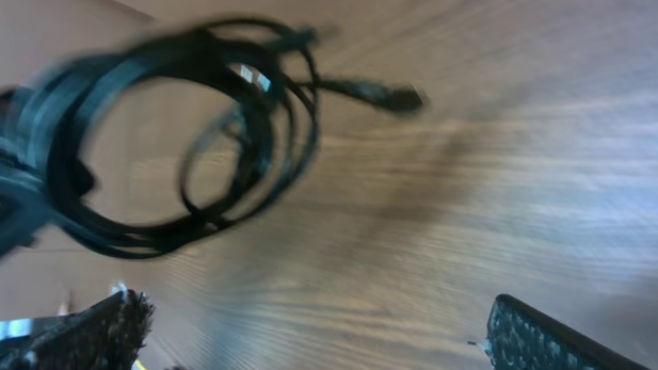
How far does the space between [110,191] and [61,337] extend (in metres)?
0.954

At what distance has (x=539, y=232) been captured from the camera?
228 millimetres

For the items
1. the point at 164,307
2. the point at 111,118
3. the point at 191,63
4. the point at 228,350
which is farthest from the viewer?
the point at 111,118

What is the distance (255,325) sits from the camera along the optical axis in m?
0.430

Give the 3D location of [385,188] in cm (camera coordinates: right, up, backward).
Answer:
(5.1, -0.3, -31.6)

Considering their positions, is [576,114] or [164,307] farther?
[164,307]

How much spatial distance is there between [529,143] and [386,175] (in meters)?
0.118

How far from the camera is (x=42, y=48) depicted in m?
0.758

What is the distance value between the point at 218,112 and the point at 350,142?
0.302 meters

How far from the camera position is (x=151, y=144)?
2.540 ft

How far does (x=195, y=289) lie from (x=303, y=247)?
26.6 cm

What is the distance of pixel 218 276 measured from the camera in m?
0.505

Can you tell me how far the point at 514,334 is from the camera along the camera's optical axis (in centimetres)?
8.4

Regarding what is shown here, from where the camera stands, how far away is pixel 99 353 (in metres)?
0.073

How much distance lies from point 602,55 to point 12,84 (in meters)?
1.009

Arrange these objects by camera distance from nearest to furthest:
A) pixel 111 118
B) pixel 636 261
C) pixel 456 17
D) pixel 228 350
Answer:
1. pixel 636 261
2. pixel 456 17
3. pixel 228 350
4. pixel 111 118

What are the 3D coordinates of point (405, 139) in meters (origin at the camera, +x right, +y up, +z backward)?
(0.067, 0.040, -0.306)

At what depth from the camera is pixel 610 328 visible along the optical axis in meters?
0.198

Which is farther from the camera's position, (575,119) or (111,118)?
(111,118)

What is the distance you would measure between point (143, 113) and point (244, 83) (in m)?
0.826

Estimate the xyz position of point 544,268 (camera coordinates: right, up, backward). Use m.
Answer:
(0.138, -0.054, -0.224)

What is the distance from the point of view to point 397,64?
321 mm

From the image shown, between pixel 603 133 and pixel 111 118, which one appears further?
pixel 111 118
